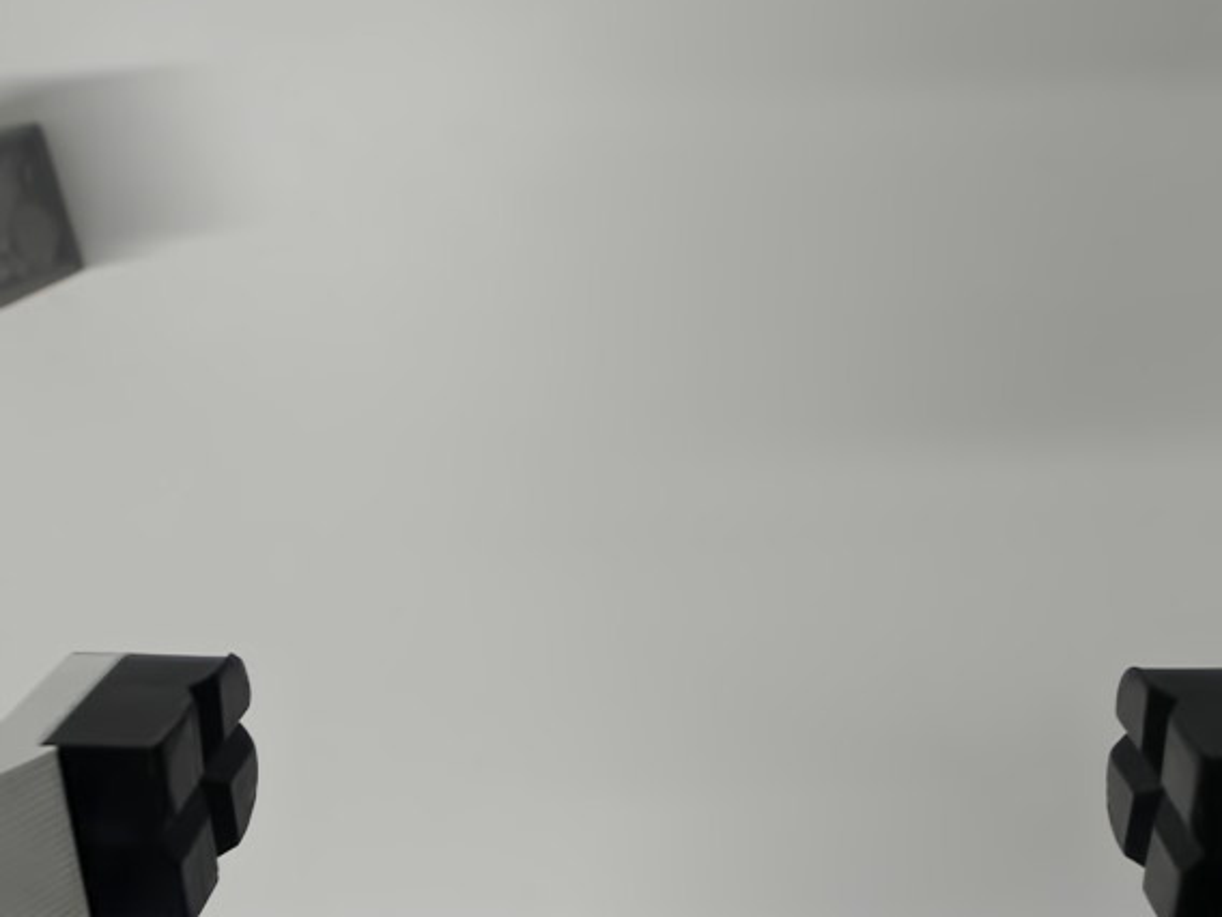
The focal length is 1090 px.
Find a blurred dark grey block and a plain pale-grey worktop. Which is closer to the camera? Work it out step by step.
Blurred dark grey block: at (31, 209), depth ≈ 37.0 cm
Plain pale-grey worktop: at (711, 422), depth ≈ 41.6 cm
Comparison: 37.0 < 41.6
Closer: blurred dark grey block
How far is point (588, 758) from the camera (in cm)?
46.7
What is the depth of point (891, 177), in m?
0.385
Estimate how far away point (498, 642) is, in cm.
44.8
